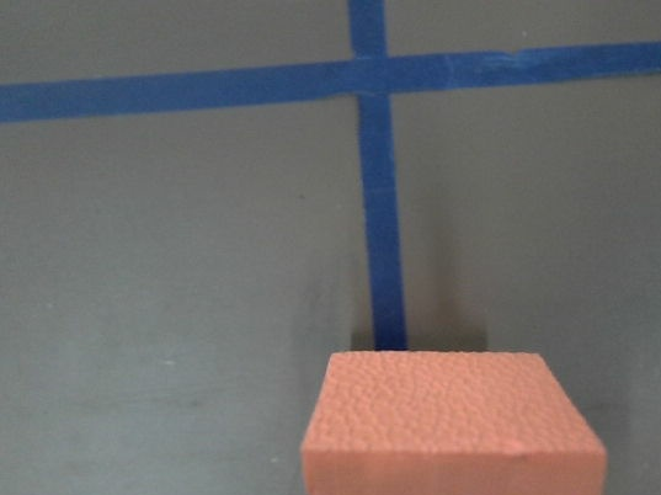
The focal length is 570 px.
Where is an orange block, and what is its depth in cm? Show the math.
Pixel: (456, 464)
Edges: (304, 471), (604, 471)
Apparent size = 604 - 304 = 300 px
Physical size ~ 6.1 cm
Depth = focal length * physical size / apparent size = 570 * 6.1 / 300 = 11.6 cm
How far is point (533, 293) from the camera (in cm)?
17.9
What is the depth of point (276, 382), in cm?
18.2
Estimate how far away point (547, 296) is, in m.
0.179
